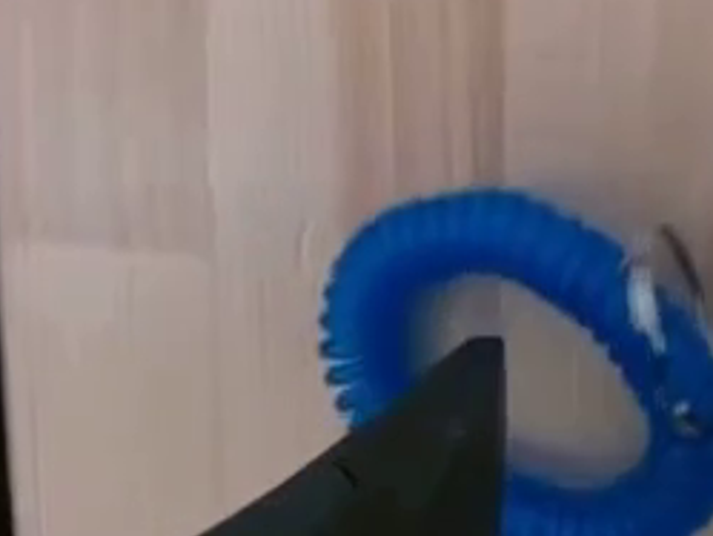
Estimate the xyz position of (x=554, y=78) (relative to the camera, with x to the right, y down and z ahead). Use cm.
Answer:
(2.8, -2.7, 12.7)

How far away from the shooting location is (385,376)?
0.456 ft

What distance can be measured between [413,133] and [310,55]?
2.1cm

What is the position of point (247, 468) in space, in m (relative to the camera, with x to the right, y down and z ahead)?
(-0.017, 0.034, 0.167)

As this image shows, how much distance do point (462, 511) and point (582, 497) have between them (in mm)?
55

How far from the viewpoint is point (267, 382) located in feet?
0.529

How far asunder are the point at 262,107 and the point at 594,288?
6.5 cm

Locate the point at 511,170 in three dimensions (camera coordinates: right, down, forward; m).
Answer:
(0.023, -0.014, 0.133)

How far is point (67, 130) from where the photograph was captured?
0.175 m

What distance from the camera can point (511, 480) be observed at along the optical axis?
0.134 m

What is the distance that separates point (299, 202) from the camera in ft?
0.502

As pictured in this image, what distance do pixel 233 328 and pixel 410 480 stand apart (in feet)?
0.311

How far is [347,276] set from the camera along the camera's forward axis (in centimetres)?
13.7

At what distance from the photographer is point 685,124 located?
118 millimetres

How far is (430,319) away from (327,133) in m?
0.034

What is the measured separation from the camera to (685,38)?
0.382 ft

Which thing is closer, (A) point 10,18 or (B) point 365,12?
(B) point 365,12

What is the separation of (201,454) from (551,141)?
8.5 centimetres

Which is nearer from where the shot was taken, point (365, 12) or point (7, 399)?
point (365, 12)

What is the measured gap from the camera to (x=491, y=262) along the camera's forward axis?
12.4cm
